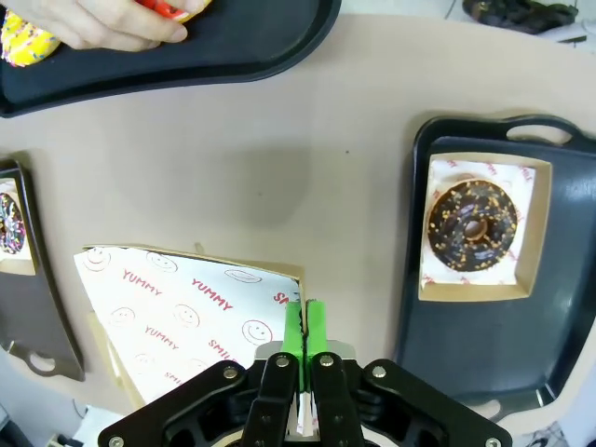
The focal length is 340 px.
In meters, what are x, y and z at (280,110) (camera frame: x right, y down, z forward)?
(-0.017, -0.116, 0.311)

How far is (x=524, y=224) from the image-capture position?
0.298 meters

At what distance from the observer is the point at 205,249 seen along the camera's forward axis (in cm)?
36.9

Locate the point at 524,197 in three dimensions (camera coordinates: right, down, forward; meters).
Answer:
(0.228, -0.034, 0.288)

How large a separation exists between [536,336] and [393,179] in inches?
11.67

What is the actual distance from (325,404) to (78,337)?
54.0 cm

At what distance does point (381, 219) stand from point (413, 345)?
0.539 feet

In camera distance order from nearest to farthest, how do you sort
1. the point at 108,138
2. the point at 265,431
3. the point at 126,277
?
the point at 265,431 < the point at 126,277 < the point at 108,138

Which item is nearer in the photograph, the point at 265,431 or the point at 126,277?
the point at 265,431

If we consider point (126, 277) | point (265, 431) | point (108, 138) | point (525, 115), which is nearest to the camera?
point (265, 431)

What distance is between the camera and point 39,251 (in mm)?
375

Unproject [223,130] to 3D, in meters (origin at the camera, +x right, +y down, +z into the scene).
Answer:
(-0.076, -0.101, 0.324)

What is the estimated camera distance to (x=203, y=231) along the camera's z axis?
0.362 meters

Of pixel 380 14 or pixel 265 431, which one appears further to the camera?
pixel 380 14

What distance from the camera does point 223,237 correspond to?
0.362m

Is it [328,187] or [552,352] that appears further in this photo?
[552,352]

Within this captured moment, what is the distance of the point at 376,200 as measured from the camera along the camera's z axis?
1.082ft

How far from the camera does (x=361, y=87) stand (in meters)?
0.296

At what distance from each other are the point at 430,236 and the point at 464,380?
0.238 meters

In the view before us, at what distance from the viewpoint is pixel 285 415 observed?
7.8 centimetres

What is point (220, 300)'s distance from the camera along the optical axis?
154 millimetres

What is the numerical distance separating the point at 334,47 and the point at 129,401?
0.613 meters

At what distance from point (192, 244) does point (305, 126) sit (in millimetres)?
181
